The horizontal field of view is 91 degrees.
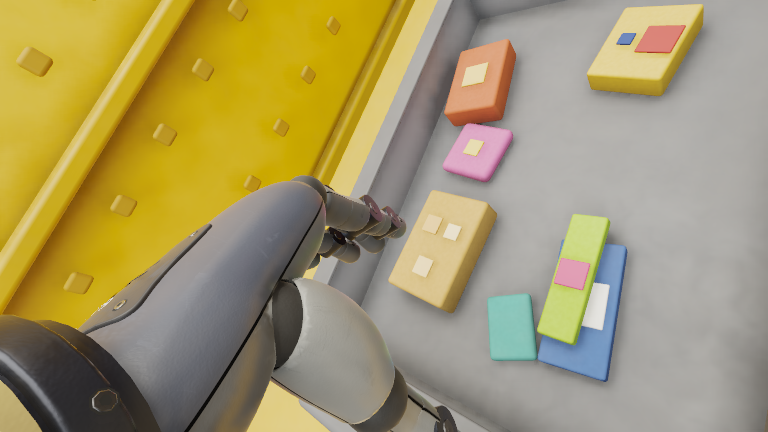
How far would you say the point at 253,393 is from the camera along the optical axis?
0.260 ft

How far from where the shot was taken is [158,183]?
61.5cm

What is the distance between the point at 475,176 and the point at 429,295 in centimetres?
17.4

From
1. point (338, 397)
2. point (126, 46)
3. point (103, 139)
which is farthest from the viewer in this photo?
point (126, 46)

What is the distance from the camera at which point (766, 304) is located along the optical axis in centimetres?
30.5

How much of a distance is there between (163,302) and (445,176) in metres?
0.505

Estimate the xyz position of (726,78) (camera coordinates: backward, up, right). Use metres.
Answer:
(-0.391, 0.143, 0.355)

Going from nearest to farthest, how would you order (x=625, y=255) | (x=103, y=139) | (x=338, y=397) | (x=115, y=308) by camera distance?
(x=115, y=308)
(x=338, y=397)
(x=625, y=255)
(x=103, y=139)

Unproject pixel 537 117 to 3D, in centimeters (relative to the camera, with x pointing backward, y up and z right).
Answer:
(-50.7, 13.2, 20.6)

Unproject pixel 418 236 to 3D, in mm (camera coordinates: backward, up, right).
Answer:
(-494, -27, 45)

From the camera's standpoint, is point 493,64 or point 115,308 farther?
point 493,64

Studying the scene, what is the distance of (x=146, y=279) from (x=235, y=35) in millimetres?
701

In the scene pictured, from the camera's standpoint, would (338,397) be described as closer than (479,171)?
Yes

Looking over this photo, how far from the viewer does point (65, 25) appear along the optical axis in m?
0.506

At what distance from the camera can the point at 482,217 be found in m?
0.453

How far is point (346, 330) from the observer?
0.100m

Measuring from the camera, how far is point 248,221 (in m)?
0.106

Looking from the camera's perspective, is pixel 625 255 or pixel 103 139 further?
pixel 103 139

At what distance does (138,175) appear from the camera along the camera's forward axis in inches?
23.37

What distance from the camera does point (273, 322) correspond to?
91mm

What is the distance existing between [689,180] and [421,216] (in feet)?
0.941

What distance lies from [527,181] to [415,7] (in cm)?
54.8

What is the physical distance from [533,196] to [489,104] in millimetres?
145
